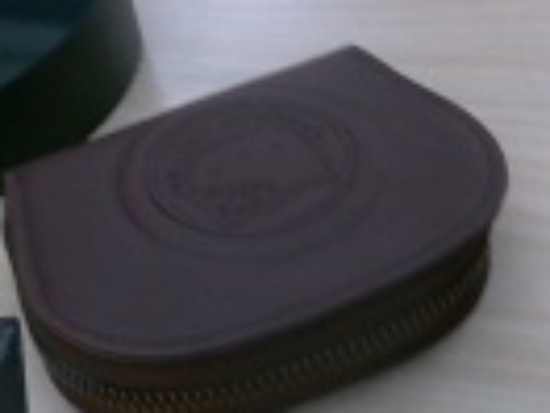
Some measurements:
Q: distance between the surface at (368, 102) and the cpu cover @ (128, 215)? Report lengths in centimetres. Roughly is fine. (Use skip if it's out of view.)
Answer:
skip
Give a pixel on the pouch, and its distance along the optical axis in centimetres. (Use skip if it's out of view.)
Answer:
(260, 231), 19cm
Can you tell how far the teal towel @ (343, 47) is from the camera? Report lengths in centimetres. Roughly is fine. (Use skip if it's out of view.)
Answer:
skip
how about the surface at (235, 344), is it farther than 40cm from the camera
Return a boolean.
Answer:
False
